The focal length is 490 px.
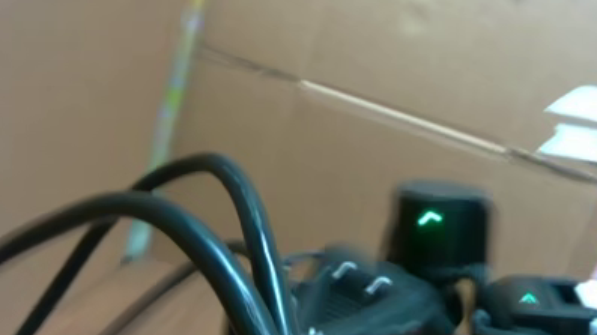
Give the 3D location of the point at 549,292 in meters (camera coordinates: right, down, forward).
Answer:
(0.170, 0.084, 0.323)

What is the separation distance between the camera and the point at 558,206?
0.822 metres

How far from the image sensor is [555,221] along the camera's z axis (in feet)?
2.711

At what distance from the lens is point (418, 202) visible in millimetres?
329

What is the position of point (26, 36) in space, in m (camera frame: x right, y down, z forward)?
(-0.295, -0.141, 0.538)

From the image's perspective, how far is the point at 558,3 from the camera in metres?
0.768

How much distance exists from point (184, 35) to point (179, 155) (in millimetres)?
226

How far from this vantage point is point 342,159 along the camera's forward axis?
2.914ft

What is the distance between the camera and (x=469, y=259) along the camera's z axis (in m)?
0.329

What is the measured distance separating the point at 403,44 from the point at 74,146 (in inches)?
21.29

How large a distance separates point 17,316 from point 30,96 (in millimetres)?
327

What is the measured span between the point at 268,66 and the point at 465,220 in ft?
2.051

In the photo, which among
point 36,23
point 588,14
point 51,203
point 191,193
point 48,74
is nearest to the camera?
point 36,23

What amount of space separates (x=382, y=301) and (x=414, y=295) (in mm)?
16

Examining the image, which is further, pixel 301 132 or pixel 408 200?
pixel 301 132

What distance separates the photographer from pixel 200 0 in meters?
0.894

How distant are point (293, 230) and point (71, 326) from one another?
41.2 centimetres

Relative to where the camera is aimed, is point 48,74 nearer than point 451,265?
No

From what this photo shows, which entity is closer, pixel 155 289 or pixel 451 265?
pixel 451 265

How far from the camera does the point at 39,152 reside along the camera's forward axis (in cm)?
61.8

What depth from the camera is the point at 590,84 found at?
0.777 m

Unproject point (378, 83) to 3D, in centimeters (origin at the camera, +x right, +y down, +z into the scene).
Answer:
(13.7, -14.4, 85.2)

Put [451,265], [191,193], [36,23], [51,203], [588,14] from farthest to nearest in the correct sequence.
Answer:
1. [191,193]
2. [588,14]
3. [51,203]
4. [36,23]
5. [451,265]
